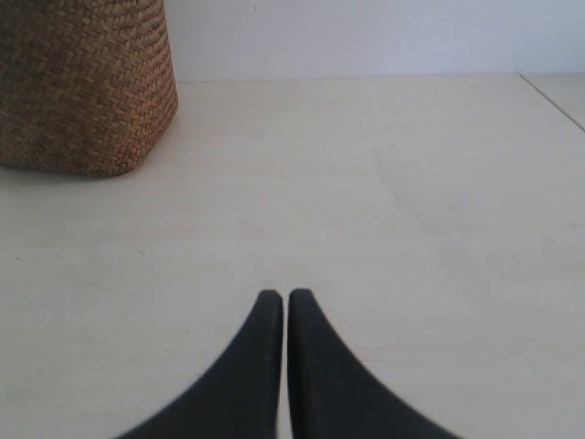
1. Move the end effector until it points at the basket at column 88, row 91 — how far in each direction, sideways and vertical in cm?
Translate 17.4 centimetres to the left and 2.2 centimetres up.
2. Along the gripper's pointing direction, how far is the fingertip plane from the basket in cm?
It's 30.8 centimetres.
